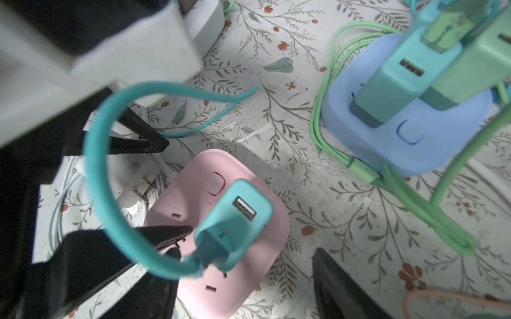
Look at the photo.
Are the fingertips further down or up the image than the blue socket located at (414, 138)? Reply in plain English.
The fingertips are further down in the image.
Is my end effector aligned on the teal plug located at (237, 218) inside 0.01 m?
No
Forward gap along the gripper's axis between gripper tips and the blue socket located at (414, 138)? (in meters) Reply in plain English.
Along the gripper's pointing direction, the blue socket located at (414, 138) lies ahead of the fingertips by 0.059 m.
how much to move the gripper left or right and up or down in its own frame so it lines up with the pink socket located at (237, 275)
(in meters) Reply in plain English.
The alignment correction needed for the pink socket located at (237, 275) in the gripper's frame is 0.005 m to the left and 0.038 m down.
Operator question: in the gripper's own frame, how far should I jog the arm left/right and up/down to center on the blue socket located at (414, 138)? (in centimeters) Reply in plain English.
In gripper coordinates, pointing the fingers straight at the blue socket located at (414, 138) calls for a shift of 12.4 cm to the right and 3.9 cm up.
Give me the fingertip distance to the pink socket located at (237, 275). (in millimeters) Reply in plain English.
The straight-line distance between the gripper tips and the pink socket located at (237, 275) is 41 mm.
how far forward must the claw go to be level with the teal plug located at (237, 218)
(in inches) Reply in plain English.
To be level with the teal plug located at (237, 218), the gripper must still advance 0.2 in.
